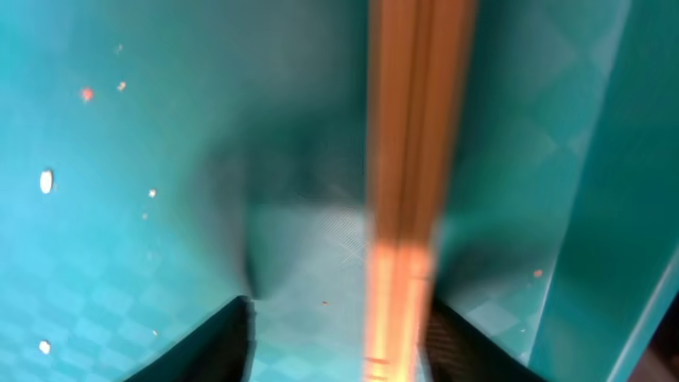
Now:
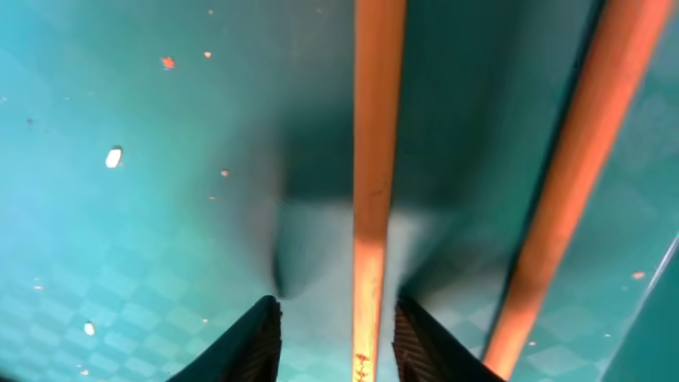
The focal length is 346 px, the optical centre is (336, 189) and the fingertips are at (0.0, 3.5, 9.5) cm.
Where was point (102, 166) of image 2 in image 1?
[35, 190]
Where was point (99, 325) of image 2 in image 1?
[53, 342]
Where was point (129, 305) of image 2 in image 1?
[80, 320]
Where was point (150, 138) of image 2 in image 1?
[82, 162]
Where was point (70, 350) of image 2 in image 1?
[30, 368]
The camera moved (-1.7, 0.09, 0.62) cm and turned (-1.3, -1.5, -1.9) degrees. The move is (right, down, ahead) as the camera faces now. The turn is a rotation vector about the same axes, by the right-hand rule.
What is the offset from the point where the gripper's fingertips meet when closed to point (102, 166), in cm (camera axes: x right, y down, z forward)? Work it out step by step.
Match in image 1: (35, 190)
Lens distortion: small
Corrected for the turn = (35, 190) rotated by (1.3, 1.5, 1.9) degrees = (51, 173)
Disparity in x = 51 − 102 = -51 px
Pixels from centre = 51 − 336 = -285 px
Depth = (focal length × move right − pixels from centre × move ahead) ÷ disparity = (346 × (-1.7) − (-285) × 0.62) ÷ (-51) = (-588.2 − (-176.7)) ÷ (-51) = -411.5 ÷ (-51) = 8.1 cm
Right of the camera = (x − centre x) × depth ÷ focal length = (102 − 336) × 8.1 ÷ 346 = -5.5 cm
Down from the camera = (y − centre y) × depth ÷ focal length = (166 − 189) × 8.1 ÷ 346 = -0.5 cm
From the fingertips = (right, down, depth) − fingertips = (-5.5, -0.5, 8.1) − (0.0, 3.5, 9.5) = (-5.5, -4.0, -1.4) cm
Between the fingers? no
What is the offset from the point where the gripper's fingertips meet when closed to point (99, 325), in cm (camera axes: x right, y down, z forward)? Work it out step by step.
Match in image 1: (53, 342)
Lens distortion: small
Corrected for the turn = (53, 342) rotated by (1.3, 1.5, 1.9) degrees = (66, 321)
Disparity in x = 66 − 99 = -33 px
Pixels from centre = 66 − 336 = -270 px
Depth = (focal length × move right − pixels from centre × move ahead) ÷ disparity = (346 × (-1.7) − (-270) × 0.62) ÷ (-33) = (-588.2 − (-167.4)) ÷ (-33) = -420.8 ÷ (-33) = 12.8 cm
Right of the camera = (x − centre x) × depth ÷ focal length = (99 − 336) × 12.8 ÷ 346 = -8.8 cm
Down from the camera = (y − centre y) × depth ÷ focal length = (325 − 189) × 12.8 ÷ 346 = 5.0 cm
From the fingertips = (right, down, depth) − fingertips = (-8.8, 5.0, 12.8) − (0.0, 3.5, 9.5) = (-8.8, 1.5, 3.3) cm
Between the fingers? no
